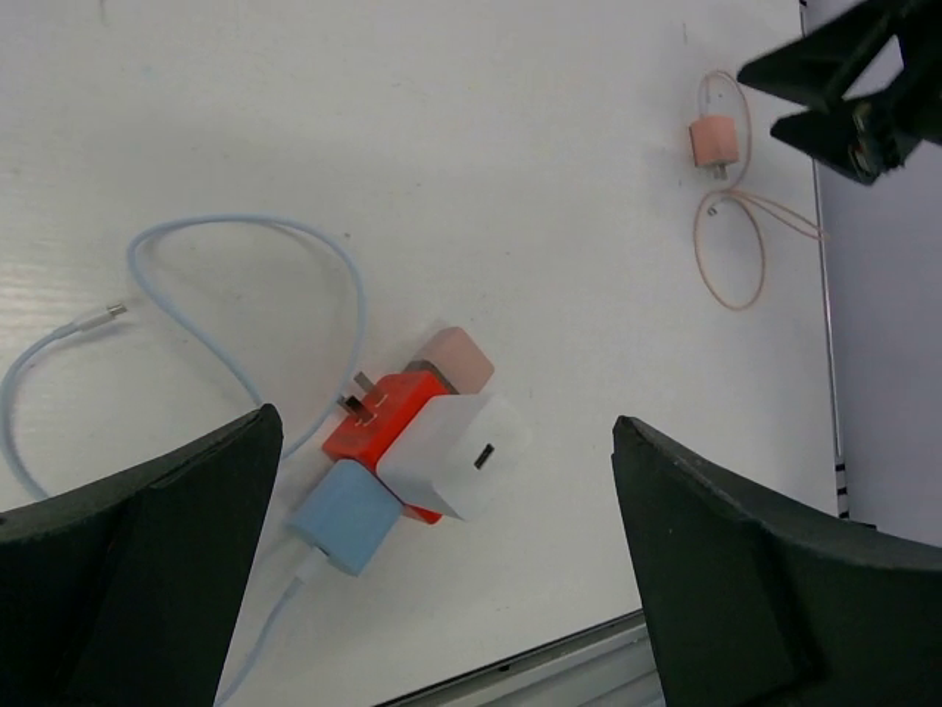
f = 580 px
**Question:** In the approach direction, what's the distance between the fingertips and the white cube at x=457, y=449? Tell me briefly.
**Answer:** Roughly 0.046 m ahead of the tips.

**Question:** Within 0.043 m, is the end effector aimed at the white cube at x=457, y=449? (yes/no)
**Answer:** No

